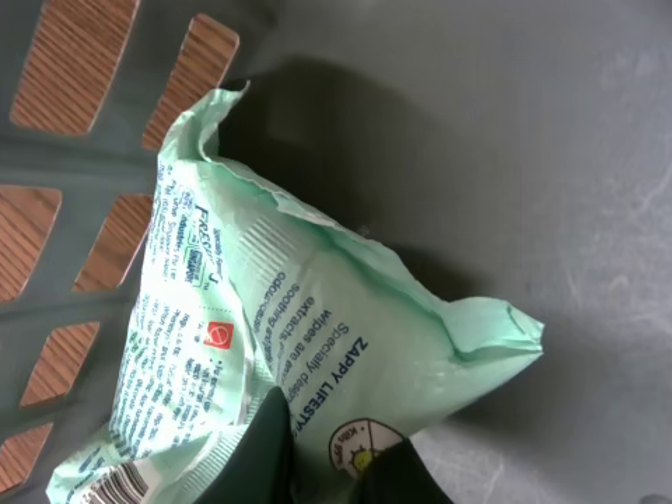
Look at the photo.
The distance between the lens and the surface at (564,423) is 93mm.
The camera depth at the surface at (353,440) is 72mm.
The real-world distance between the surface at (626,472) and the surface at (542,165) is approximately 62mm.
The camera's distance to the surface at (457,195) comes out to 96mm.
